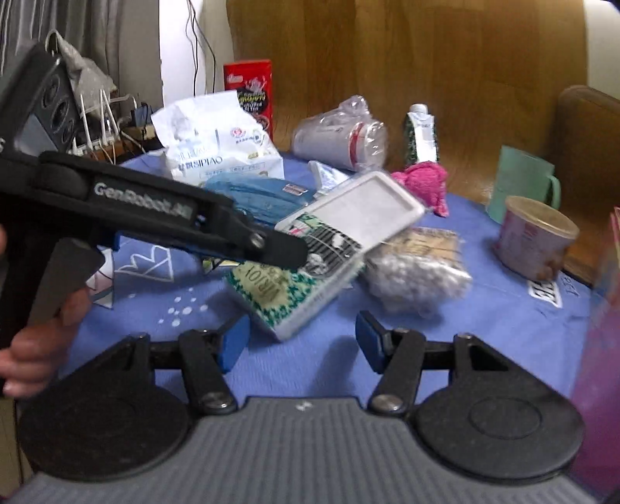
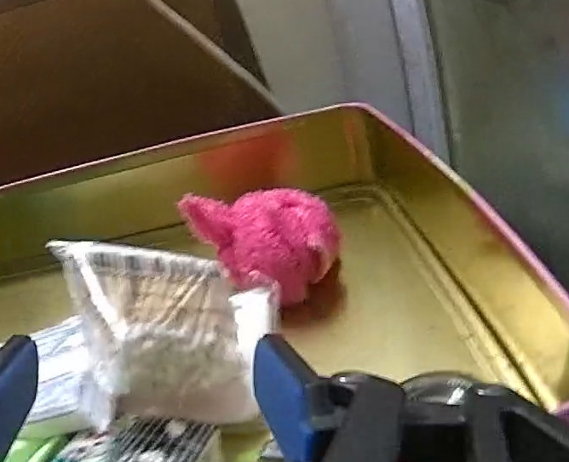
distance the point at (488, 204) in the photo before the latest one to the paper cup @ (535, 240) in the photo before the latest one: 15.6 cm
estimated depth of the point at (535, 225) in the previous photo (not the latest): 19.2 cm
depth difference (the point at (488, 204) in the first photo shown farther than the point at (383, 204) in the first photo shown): 11.0 cm
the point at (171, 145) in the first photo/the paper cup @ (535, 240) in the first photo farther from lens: The point at (171, 145) in the first photo
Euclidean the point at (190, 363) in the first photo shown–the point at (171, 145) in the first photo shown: 32.8 cm
